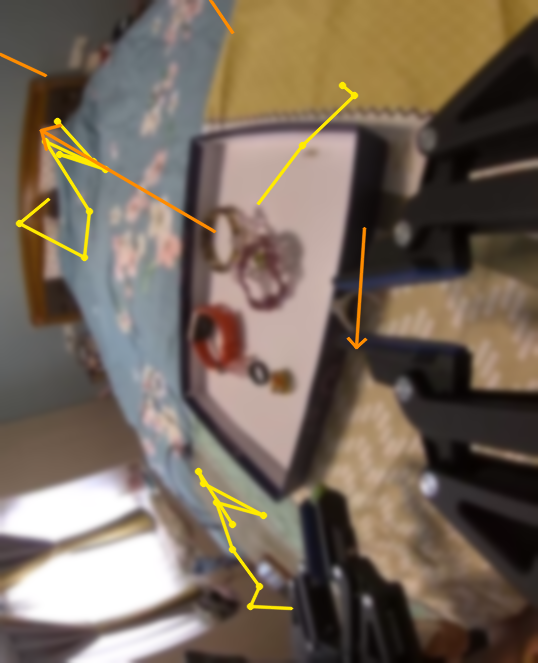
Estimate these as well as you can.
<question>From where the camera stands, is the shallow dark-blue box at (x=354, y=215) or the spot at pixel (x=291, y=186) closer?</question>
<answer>The shallow dark-blue box at (x=354, y=215).</answer>
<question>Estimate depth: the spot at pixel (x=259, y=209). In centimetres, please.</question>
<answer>24.0 centimetres.</answer>
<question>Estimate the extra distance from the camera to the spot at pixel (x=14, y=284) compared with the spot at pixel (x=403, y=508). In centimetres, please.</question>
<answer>151.6 centimetres.</answer>
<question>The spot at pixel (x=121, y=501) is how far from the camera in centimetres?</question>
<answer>221.2 centimetres.</answer>
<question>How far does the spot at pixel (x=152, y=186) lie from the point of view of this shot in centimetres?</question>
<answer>56.6 centimetres.</answer>
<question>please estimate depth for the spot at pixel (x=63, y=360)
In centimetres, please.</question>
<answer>227.2 centimetres.</answer>
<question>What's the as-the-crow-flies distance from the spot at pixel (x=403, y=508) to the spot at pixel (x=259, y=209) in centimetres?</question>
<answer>26.1 centimetres.</answer>
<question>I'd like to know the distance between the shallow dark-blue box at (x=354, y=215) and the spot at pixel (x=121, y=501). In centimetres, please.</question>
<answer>291.4 centimetres.</answer>
